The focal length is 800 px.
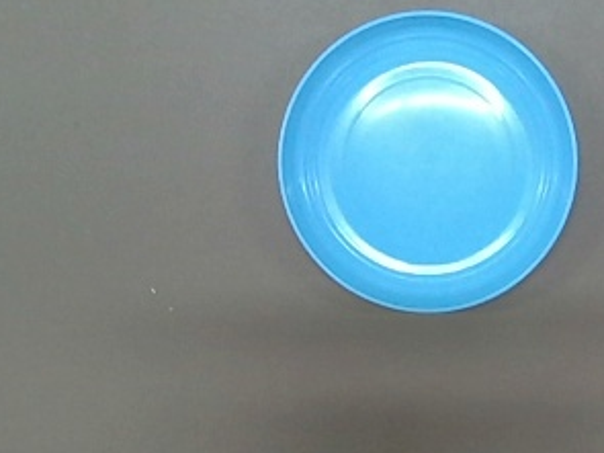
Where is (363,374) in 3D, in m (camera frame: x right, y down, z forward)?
(0.045, 0.106, 0.566)

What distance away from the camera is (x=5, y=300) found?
23.85 inches

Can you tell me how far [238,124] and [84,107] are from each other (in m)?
0.106

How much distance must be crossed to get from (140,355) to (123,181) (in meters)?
0.125

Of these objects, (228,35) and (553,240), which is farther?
(228,35)

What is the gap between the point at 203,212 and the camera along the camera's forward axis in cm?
57.4

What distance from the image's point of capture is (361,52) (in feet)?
1.732

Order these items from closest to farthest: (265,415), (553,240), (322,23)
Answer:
(553,240)
(322,23)
(265,415)

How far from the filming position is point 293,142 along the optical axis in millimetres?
534

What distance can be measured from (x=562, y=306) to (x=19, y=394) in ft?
1.304

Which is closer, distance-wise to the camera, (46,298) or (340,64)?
(340,64)

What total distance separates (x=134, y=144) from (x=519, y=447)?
0.346 meters

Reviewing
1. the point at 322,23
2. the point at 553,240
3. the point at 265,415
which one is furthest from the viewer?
the point at 265,415

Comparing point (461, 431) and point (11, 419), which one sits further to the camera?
point (11, 419)

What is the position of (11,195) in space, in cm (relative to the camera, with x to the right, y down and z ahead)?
(-19.9, -2.0, 59.6)

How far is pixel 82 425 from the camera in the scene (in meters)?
0.607

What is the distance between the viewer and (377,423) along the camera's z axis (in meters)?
0.568

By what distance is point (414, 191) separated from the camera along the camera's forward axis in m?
0.539

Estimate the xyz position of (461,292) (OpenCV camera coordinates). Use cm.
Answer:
(10.9, 4.5, 53.2)

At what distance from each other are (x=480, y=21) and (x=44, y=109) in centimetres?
30.3

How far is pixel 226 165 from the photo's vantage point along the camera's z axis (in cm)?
56.7

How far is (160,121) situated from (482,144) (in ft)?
0.724

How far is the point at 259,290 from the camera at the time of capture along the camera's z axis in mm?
573
